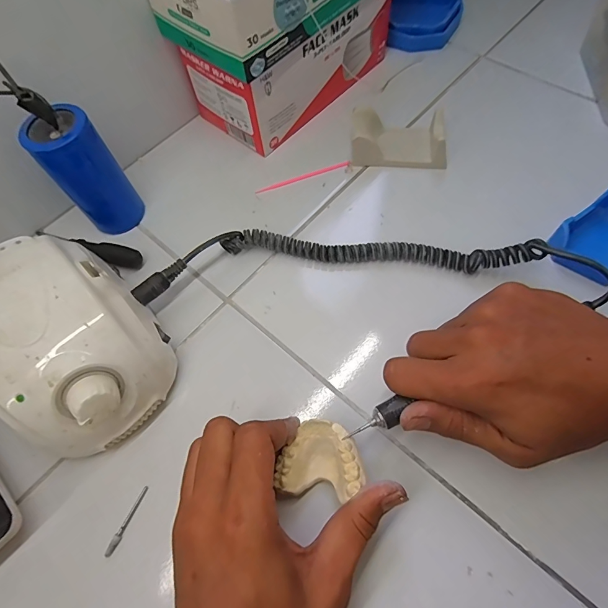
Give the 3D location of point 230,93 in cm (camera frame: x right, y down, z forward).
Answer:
(-6.6, -18.8, 34.4)

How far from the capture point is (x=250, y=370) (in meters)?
0.298

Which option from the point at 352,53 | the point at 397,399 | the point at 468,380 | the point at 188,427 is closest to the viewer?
the point at 468,380

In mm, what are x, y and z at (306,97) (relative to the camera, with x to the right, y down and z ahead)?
(2, -202, 375)

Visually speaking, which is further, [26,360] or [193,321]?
[193,321]

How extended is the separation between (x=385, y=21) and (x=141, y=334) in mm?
395

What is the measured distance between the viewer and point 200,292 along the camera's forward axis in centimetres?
33.2

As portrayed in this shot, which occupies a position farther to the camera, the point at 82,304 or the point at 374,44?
the point at 374,44

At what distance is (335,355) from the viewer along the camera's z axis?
30.0 centimetres

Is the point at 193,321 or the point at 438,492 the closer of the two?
the point at 438,492

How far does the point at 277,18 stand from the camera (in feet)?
0.941

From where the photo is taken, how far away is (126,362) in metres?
0.250

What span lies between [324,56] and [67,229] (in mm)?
292

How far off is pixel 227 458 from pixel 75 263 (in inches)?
6.60

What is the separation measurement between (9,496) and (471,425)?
29.6 centimetres

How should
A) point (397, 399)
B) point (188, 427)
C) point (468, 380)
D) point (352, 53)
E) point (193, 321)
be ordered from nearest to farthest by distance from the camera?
point (468, 380) < point (397, 399) < point (188, 427) < point (193, 321) < point (352, 53)

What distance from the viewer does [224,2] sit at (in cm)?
26.0

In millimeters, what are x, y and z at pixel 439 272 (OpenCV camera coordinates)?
(113, -27, 320)

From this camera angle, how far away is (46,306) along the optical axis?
0.787 ft

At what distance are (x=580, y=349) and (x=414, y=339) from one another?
96 mm

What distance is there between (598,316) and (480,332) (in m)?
0.076

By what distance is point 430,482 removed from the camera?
0.255 metres

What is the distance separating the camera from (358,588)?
0.746 ft
